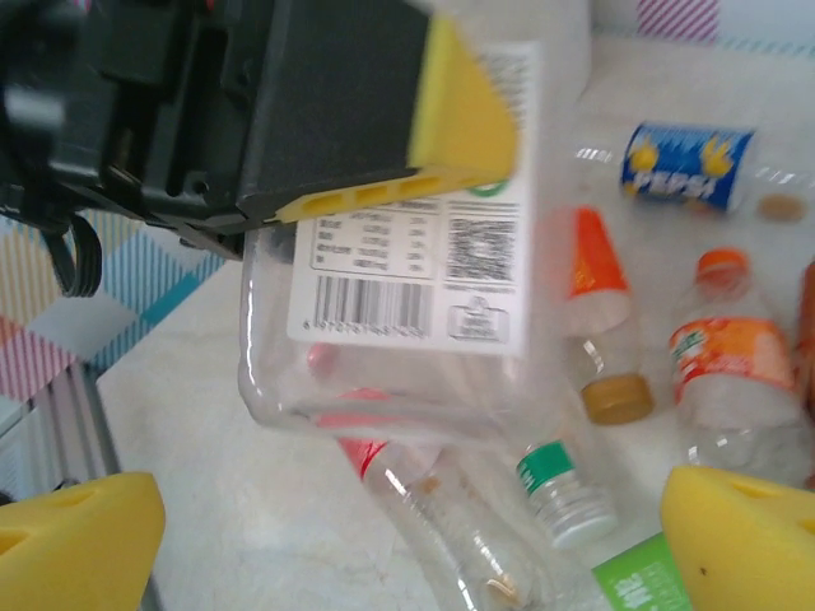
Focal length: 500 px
Suppose a toy car drives from the white-labelled bottle located at (743, 419) straight to the photo's left side. Does it have to cross the middle of the photo?
Answer:
Yes
Moving the gold cap located at (618, 400) the greatest distance sideways to touch a side border, which border, right or left, would it touch?
Answer:
Left
If the arm carries something sideways from the gold cap located at (618, 400) to the white-labelled bottle located at (743, 419), which direction does it move across the picture, right or left?
Answer:
Right
